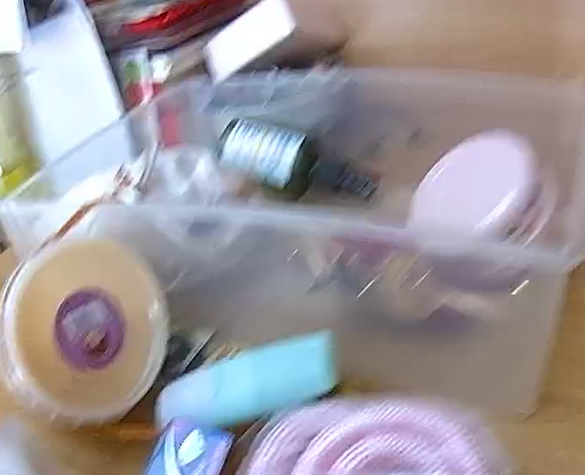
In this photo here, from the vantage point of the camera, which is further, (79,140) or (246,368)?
(79,140)

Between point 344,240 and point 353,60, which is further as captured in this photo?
point 353,60

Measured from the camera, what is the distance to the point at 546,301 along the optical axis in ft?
0.43

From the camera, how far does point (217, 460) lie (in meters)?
0.16

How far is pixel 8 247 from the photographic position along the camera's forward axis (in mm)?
398

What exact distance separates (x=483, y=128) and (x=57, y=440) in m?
0.26

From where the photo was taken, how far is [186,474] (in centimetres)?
15.8

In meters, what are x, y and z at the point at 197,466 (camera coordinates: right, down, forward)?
(-0.034, 0.072, 0.159)

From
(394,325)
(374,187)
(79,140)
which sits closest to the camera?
(394,325)

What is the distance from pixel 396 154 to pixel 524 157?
0.382 feet

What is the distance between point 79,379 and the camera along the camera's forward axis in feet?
0.56

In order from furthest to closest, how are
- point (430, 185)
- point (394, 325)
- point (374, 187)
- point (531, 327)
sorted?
1. point (374, 187)
2. point (430, 185)
3. point (394, 325)
4. point (531, 327)

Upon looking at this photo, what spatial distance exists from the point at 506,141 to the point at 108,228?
16.6cm

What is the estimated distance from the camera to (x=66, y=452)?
0.20 metres

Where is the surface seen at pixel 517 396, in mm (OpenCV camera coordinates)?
(74, 52, 158)

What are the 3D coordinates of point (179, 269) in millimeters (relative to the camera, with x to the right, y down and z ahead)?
(-44, 11, 203)

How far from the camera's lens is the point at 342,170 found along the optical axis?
306 mm

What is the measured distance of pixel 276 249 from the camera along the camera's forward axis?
16.9 centimetres

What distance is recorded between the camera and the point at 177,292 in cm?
21.6

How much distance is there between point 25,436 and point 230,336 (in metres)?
0.11

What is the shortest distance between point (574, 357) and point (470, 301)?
0.07 meters

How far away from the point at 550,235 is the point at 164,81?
0.927 feet
